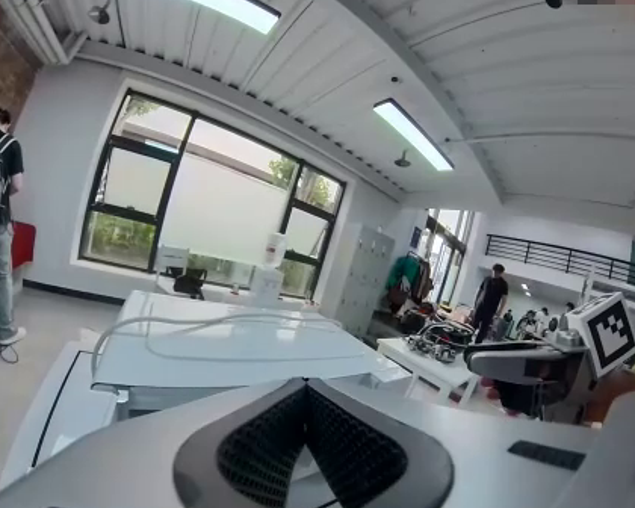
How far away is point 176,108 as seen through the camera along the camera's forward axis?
2420mm

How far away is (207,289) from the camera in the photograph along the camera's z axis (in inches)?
101.47

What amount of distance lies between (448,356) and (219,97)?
3463mm

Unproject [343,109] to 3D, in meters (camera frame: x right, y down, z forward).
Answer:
(0.324, -1.703, 2.471)

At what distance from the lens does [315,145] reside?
10.394 ft

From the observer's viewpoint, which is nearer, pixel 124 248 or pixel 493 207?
pixel 124 248

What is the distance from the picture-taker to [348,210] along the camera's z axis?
3.873 meters

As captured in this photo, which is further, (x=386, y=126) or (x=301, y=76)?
(x=386, y=126)

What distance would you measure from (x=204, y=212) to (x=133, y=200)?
0.940 m

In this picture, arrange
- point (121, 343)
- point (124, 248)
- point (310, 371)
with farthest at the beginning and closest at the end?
point (124, 248), point (310, 371), point (121, 343)

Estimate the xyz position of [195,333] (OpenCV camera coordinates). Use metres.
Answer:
(-0.171, 0.111, 0.285)

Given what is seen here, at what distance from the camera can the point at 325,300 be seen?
3734mm

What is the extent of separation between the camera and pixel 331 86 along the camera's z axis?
2.123 meters

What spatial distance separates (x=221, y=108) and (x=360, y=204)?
2.648 meters

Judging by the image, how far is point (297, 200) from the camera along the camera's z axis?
142.06 inches

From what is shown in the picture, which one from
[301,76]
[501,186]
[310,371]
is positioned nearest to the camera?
[310,371]

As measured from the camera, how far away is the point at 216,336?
0.983ft

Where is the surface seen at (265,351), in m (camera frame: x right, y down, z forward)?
(-0.075, 0.141, 0.307)

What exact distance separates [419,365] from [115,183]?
3631 mm

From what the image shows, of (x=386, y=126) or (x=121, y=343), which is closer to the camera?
(x=121, y=343)

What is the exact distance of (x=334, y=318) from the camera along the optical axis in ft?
11.615

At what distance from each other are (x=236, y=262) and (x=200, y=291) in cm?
91.1

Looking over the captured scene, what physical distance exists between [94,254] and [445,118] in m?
4.151
